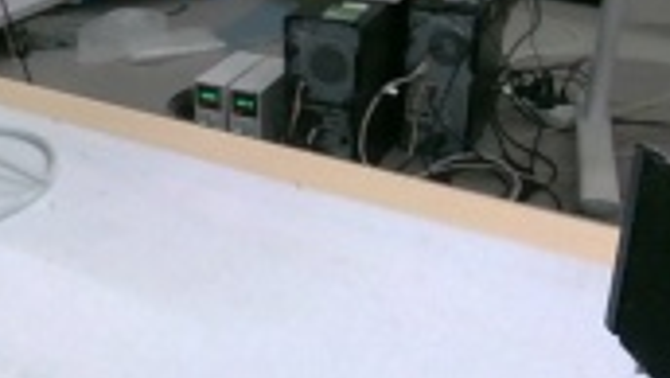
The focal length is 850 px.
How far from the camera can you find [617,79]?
7.848ft

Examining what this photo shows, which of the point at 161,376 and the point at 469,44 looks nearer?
the point at 161,376

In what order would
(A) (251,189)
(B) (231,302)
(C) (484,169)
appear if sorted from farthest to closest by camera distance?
(C) (484,169) > (A) (251,189) > (B) (231,302)

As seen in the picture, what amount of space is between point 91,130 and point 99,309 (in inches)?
8.13

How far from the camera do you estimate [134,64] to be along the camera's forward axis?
2503 millimetres

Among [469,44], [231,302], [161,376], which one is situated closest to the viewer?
[161,376]

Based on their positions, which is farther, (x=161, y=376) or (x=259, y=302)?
(x=259, y=302)

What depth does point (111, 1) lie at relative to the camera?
3016 millimetres

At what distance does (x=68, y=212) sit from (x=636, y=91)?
6.808ft

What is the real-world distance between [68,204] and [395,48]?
55.46 inches

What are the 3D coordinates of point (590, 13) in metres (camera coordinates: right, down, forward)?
(0.793, -0.561, 2.853)

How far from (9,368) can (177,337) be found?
7.8cm

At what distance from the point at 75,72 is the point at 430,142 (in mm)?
1143

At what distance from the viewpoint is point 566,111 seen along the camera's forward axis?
2195 mm

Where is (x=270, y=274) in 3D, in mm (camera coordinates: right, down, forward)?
(-34, 44, 439)

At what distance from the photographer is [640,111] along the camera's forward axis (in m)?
2.236

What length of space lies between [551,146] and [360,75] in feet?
1.880

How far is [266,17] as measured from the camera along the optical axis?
285.3 centimetres

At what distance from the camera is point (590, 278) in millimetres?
449

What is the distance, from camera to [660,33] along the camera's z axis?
2694 millimetres

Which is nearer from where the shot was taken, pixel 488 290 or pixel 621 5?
pixel 488 290

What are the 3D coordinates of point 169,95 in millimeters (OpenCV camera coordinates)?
(-463, -260, 2314)

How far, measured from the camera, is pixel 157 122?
63.8 centimetres
